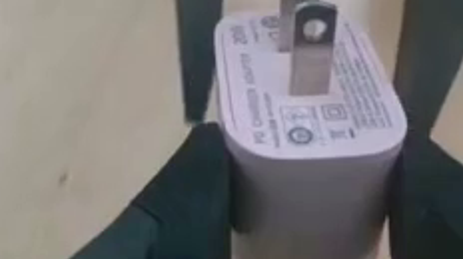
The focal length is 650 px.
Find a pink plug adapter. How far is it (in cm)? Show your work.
Pixel: (306, 162)
Edge pixels: (233, 156), (402, 144)
Apparent span = sqrt((402 - 233)^2 + (156 - 144)^2) = 169 px
Real span ≈ 2.4 cm
Distance from the camera = focal length * real span / apparent span = 650 * 2.4 / 169 = 9.2 cm
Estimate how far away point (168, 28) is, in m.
0.387
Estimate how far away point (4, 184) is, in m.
0.294
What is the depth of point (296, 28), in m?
0.100
